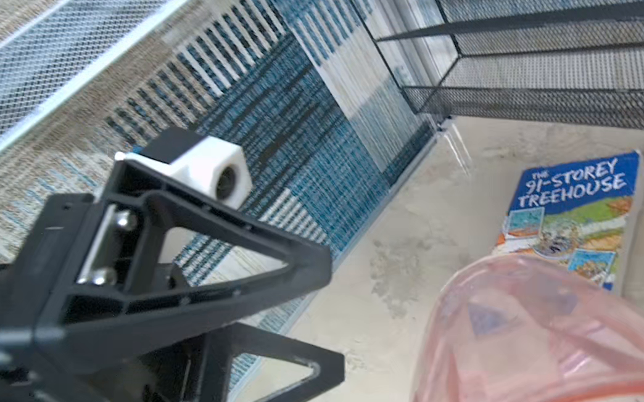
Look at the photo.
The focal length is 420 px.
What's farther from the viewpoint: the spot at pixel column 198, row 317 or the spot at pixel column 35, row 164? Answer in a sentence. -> As for the spot at pixel column 198, row 317 and the spot at pixel column 35, row 164, the farther away is the spot at pixel column 35, row 164.
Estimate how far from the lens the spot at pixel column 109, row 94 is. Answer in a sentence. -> The depth at the spot at pixel column 109, row 94 is 51.7 cm.
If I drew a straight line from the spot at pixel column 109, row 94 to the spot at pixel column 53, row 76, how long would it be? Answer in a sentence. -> The straight-line distance between the spot at pixel column 109, row 94 and the spot at pixel column 53, row 76 is 7.7 cm.
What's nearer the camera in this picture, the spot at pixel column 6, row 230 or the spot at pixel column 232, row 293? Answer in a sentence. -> Of the spot at pixel column 6, row 230 and the spot at pixel column 232, row 293, the shallower in depth is the spot at pixel column 232, row 293.
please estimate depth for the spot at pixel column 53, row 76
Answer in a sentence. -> The distance between the lens and the spot at pixel column 53, row 76 is 44.2 cm.
